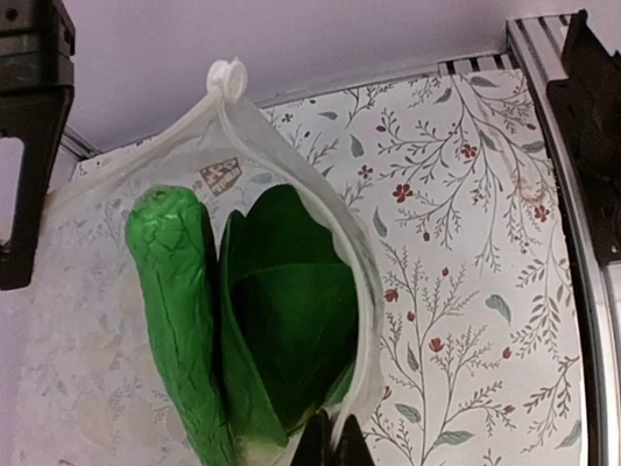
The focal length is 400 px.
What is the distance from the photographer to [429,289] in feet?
1.035

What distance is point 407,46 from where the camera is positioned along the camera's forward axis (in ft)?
1.480

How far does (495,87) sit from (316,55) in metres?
0.229

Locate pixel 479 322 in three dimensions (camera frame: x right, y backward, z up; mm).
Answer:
(133, -289, -71)

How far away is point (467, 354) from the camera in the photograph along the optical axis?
0.282 m

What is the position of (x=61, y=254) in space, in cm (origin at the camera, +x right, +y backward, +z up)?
(-38.8, -53.6, -3.4)

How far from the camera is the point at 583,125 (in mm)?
308

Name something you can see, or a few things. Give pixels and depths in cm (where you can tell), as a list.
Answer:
- long green vegetable (183, 326): 12.9 cm
- zipper (364, 303)

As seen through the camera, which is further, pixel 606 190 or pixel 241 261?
pixel 606 190

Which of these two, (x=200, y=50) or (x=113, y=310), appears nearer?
(x=113, y=310)

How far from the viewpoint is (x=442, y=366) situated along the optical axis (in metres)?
0.286

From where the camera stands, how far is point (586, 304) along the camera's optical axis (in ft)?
0.873

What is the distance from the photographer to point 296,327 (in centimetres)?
15.0

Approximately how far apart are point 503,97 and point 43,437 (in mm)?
705

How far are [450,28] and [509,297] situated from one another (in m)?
0.330

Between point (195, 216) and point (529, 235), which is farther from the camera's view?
point (529, 235)

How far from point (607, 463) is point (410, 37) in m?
0.487

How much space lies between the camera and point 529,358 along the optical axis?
261mm
